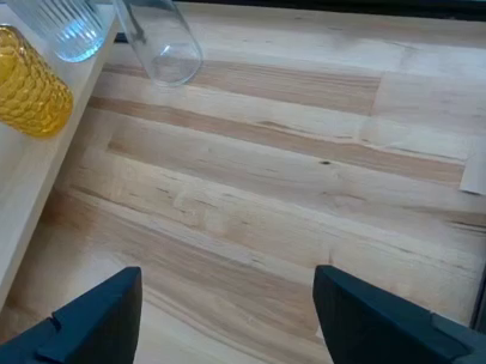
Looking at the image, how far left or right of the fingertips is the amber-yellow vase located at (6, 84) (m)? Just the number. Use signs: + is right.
-0.157
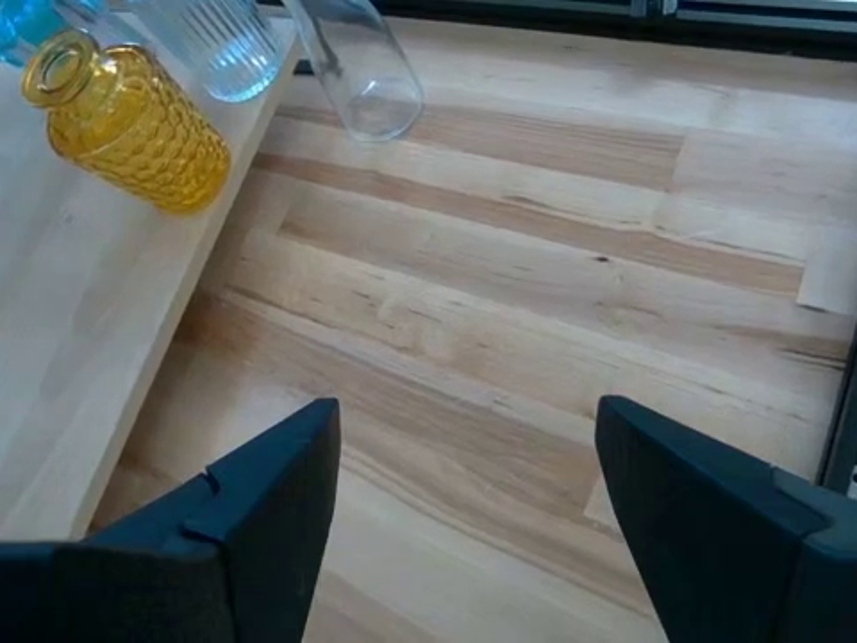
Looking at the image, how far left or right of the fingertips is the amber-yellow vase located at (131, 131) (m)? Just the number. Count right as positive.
-0.161
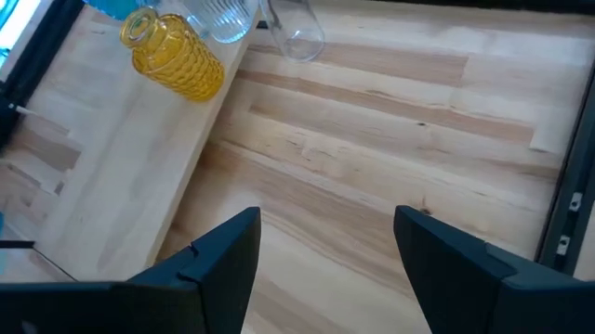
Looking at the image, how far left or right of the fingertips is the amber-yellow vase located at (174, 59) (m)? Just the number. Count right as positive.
-0.140
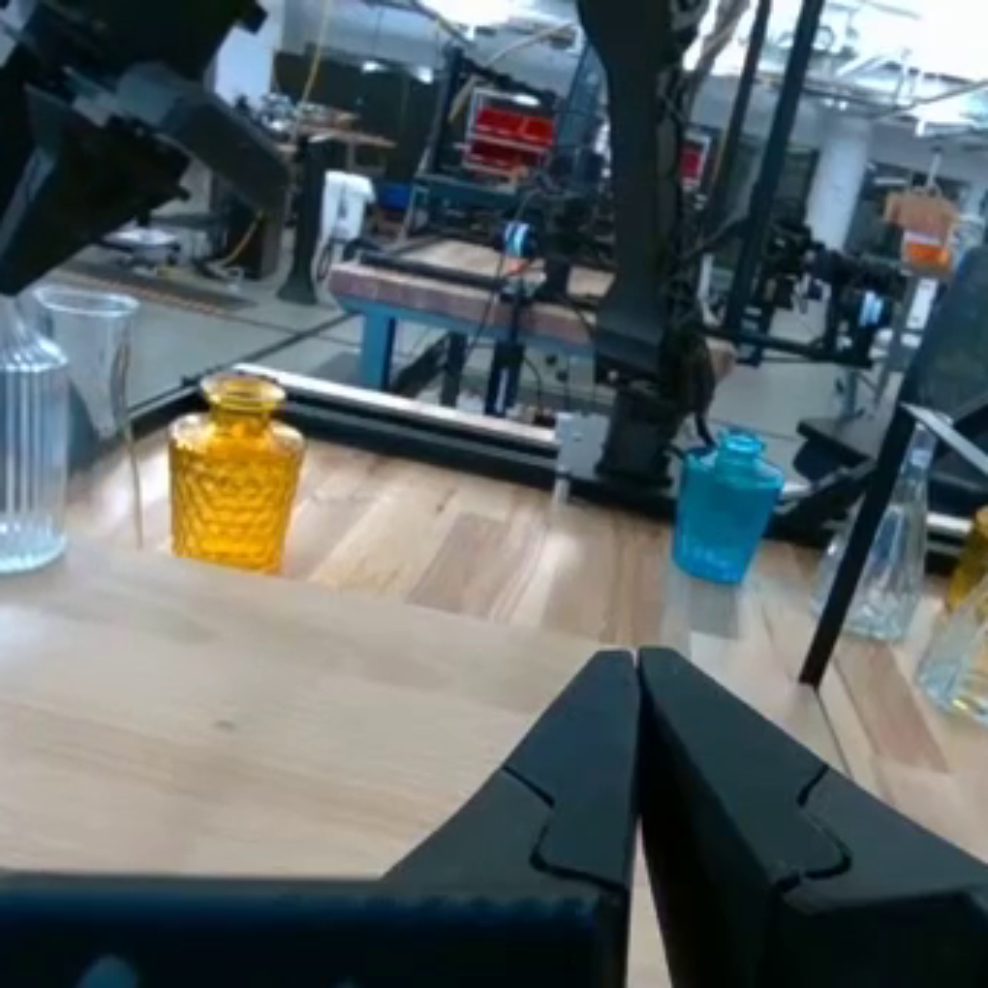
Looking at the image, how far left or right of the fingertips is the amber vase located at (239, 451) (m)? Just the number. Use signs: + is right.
-0.183
